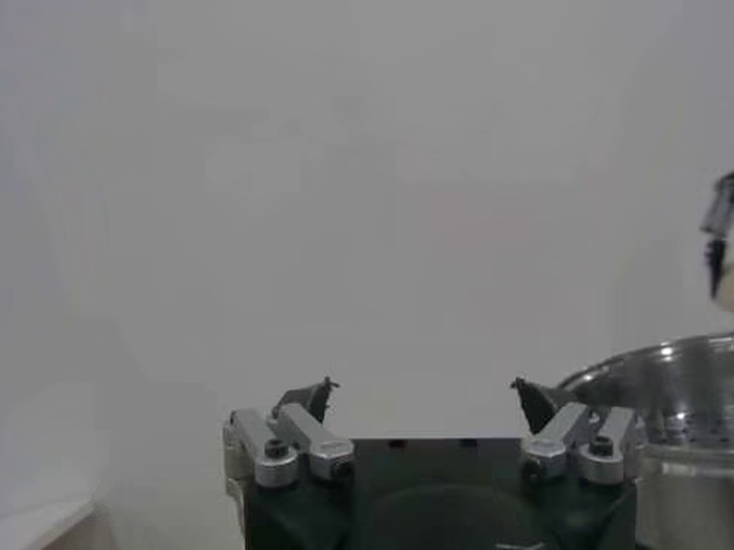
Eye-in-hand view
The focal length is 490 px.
(1) Which is the closer of the two, the spot at pixel [643, 380] or the spot at pixel [41, 184]?
Solution: the spot at pixel [643, 380]
(2) Can you tell how far the spot at pixel [338, 90] is from the camera? No need to be exact.
Solution: about 26in
(3) Depth to the spot at pixel [668, 411], please. No need to be exact.
Solution: about 18in
(4) What's the camera depth reading for the spot at pixel [519, 331]? No need to be exact.
Solution: about 26in
